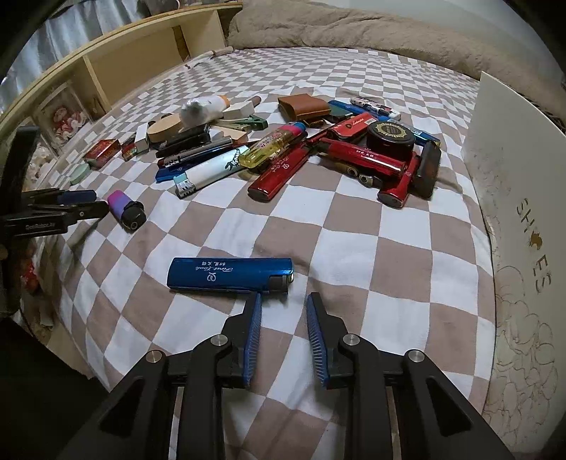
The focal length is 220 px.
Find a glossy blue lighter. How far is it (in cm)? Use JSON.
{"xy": [199, 274], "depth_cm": 12.5}
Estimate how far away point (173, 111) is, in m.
0.344
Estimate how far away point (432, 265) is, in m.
0.117
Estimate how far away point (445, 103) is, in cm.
26.5
